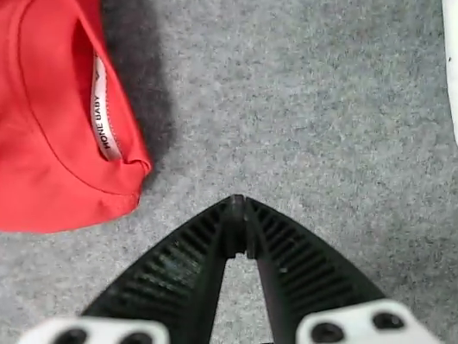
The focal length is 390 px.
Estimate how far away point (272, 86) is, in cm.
20.0
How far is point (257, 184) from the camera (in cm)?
21.3
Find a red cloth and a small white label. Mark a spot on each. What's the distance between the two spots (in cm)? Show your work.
Red cloth: pixel (60, 184), depth ≈ 18.9 cm
Small white label: pixel (108, 145), depth ≈ 19.1 cm
Difference in the image plane ≈ 2.9 cm
Depth difference = 19.1 - 18.9 = 0.2 cm
Distance = sqrt(difference in the image plane^2 + depth difference^2) = sqrt(2.9^2 + 0.2^2) = 2.9 cm
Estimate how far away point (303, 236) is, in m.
0.105
